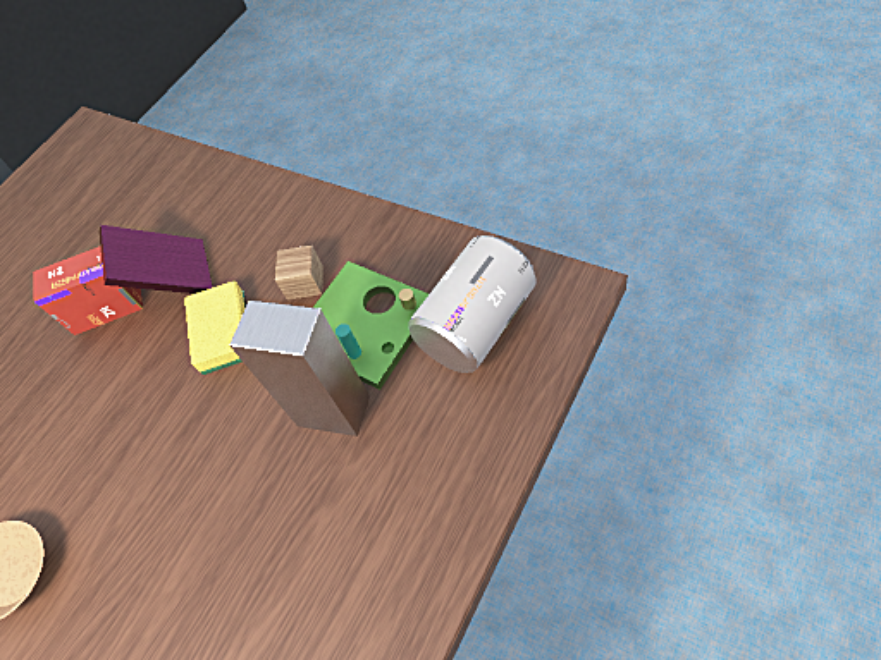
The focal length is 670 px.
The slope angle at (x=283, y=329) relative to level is 0 degrees.
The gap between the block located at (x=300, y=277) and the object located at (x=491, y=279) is 0.125 m.
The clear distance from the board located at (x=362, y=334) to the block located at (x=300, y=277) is 0.008 m.
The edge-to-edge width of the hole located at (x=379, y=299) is 0.034 m.
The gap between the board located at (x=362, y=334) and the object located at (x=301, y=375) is 0.010 m.
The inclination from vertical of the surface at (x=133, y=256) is 48 degrees.
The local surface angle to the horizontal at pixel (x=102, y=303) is 90 degrees.
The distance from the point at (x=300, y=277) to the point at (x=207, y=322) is 0.103 m.
